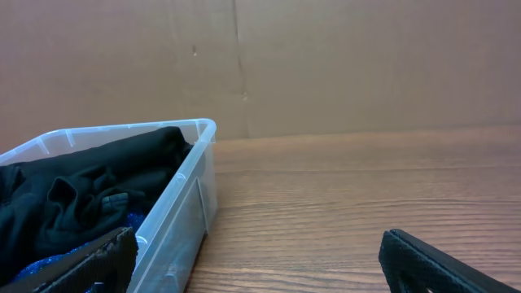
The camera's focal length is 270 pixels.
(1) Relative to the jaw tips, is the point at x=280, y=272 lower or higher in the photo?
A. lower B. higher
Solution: A. lower
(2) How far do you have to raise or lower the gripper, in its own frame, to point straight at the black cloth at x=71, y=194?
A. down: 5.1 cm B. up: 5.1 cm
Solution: A. down: 5.1 cm
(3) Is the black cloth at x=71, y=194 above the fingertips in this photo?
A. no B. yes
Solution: B. yes
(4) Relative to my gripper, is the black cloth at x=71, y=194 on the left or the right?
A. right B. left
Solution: B. left
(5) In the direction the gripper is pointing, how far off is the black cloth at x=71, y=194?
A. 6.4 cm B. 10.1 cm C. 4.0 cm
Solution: B. 10.1 cm
